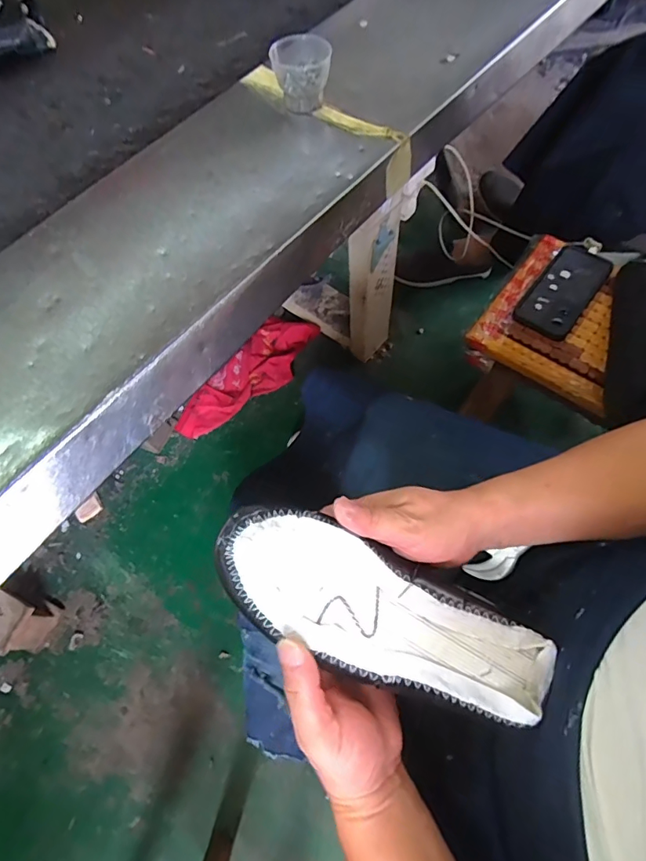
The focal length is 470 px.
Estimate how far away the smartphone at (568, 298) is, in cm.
69.0
